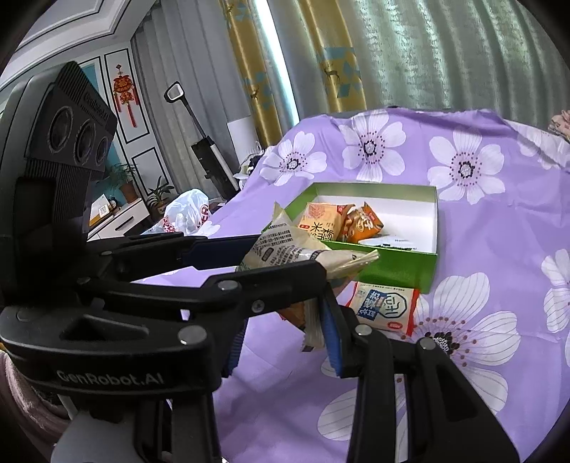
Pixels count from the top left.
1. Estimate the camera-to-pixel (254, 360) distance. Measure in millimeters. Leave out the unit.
230
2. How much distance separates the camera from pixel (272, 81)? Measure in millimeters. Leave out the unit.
1008
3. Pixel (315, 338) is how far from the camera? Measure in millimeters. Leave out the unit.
108
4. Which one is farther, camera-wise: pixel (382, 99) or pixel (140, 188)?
pixel (140, 188)
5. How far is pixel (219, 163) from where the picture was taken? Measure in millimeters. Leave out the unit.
1424
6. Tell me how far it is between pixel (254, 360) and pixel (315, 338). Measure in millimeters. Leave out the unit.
165
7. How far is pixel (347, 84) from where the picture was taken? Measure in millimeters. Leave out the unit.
864
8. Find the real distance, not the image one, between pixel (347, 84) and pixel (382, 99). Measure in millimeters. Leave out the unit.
186
